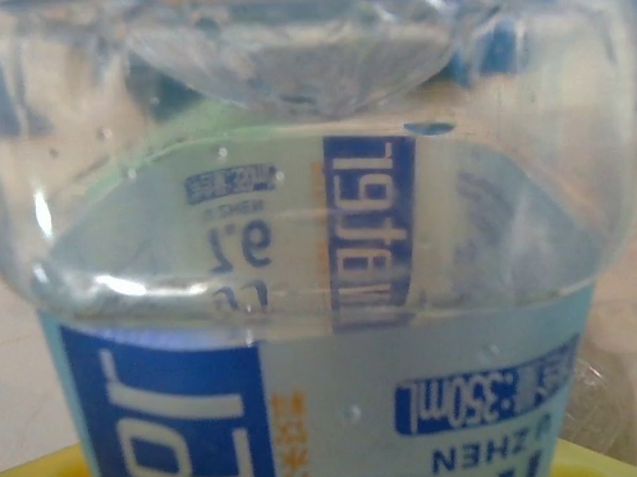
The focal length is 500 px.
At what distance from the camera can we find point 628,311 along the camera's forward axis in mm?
236

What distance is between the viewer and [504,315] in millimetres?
36

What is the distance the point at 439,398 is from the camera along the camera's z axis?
0.03 meters

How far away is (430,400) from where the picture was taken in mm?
34

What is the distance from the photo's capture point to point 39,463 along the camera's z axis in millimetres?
70

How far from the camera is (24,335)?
65.3cm

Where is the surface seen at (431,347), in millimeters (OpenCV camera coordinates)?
(8, 7, 34)

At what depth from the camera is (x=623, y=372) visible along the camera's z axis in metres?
0.25

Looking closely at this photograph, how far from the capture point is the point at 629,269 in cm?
22.6

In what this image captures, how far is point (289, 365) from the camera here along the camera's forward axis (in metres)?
0.03
